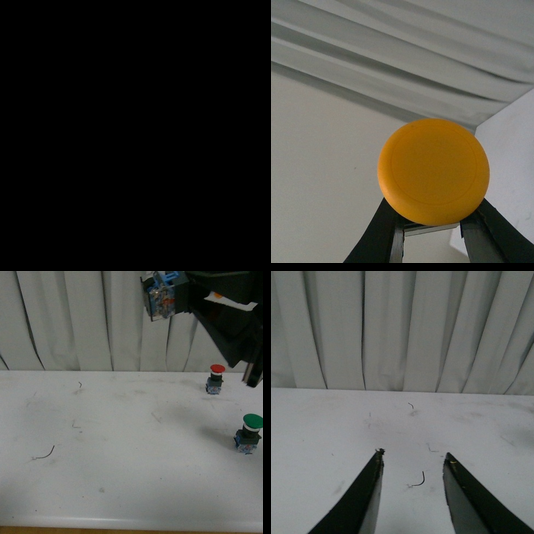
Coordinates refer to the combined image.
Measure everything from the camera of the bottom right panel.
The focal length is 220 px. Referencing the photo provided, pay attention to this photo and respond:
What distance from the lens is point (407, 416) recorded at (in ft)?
1.938

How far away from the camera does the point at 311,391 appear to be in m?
0.672

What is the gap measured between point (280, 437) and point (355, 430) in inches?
6.79

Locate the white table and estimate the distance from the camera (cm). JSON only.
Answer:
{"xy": [298, 430], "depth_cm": 51.1}

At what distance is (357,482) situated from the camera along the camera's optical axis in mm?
75

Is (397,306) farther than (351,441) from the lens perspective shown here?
Yes

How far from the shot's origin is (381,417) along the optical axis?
1.895 ft

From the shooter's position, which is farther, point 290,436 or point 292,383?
point 292,383

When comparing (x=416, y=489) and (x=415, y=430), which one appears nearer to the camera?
(x=416, y=489)

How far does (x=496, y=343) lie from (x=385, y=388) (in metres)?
0.345

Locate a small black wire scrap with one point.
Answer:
(422, 482)

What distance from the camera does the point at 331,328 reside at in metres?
0.567

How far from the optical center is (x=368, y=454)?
457 mm

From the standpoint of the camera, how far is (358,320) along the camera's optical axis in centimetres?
56.1

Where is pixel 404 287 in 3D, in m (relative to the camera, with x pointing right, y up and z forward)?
(0.005, 0.280, 0.533)

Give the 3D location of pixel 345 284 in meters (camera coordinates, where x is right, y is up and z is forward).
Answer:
(-0.135, 0.281, 0.513)

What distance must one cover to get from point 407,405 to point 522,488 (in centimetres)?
34.2

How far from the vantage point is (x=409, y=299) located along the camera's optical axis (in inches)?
21.68

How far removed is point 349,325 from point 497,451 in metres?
0.474
